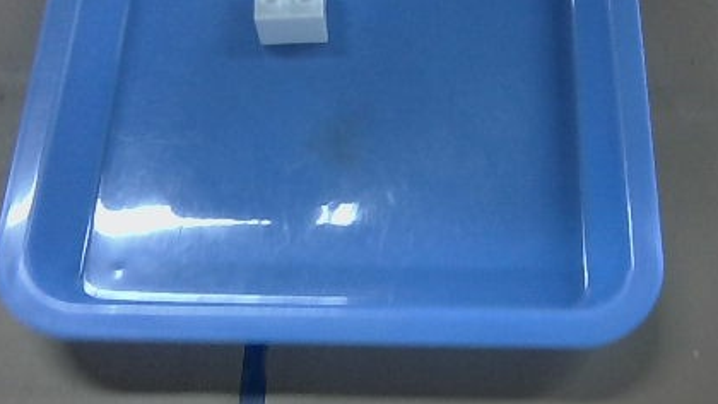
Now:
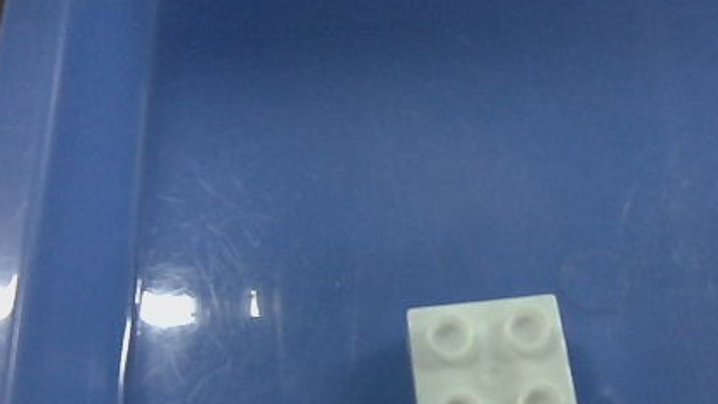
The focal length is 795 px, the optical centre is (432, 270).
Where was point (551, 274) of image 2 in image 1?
out of view
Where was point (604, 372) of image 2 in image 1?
[352, 12]
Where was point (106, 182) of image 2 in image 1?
out of view
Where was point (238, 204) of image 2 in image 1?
out of view
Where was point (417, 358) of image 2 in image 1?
out of view
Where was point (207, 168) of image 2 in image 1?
out of view
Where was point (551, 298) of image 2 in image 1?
out of view
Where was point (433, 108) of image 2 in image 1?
out of view
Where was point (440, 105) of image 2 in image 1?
out of view
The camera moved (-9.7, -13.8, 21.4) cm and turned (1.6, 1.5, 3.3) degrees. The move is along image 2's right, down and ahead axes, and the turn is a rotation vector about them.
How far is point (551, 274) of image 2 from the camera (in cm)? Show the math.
Match in image 1: out of view, so can't triangulate
Estimated depth ≈ 19.2 cm
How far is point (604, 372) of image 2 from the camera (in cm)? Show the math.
Match in image 1: (352, 12)
Lens distortion: small
Without the rotation = (352, 12) rotated by (-1.6, -1.5, -3.3) degrees = (318, 41)
Disparity in y = 41 - 372 = -331 px
Pixels from centre = 41 - 270 = -229 px
Depth = (focal length · move down - pixels from centre · move ahead) / disparity = (795 · (-13.8) - (-229) · 21.4) / (-331) = (-10971 - (-4900.6)) / (-331) = -6070.4 / (-331) = 18.3 cm
